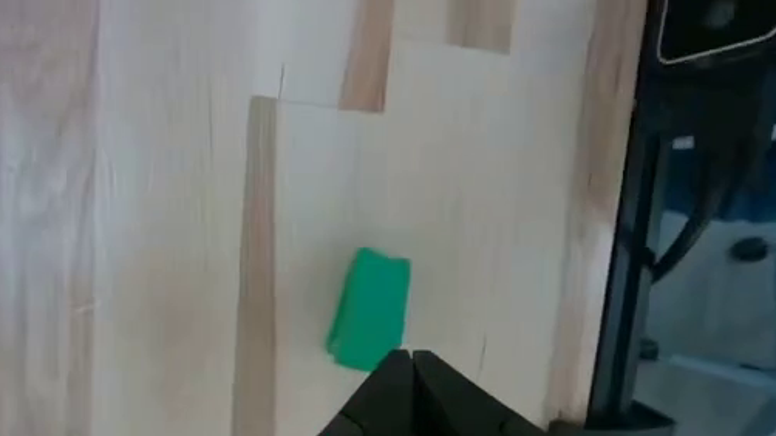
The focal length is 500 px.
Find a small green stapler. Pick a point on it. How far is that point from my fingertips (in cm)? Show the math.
Where the fingertips would meet: at (412, 370), depth ≈ 11.0 cm
Small green stapler: at (371, 311), depth ≈ 16.2 cm
Ahead = object depth - fingertip depth = 16.2 - 11.0 = 5.2 cm
Right of the fingertips ≈ -0.8 cm
Down from the fingertips ≈ -1.0 cm
Straight-line distance = sqrt(ahead^2 + right^2 + down^2) = sqrt(5.2^2 + (-0.8)^2 + (-1.0)^2) = 5.4 cm
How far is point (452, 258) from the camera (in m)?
0.180
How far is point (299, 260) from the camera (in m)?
0.166
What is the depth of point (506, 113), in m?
0.177
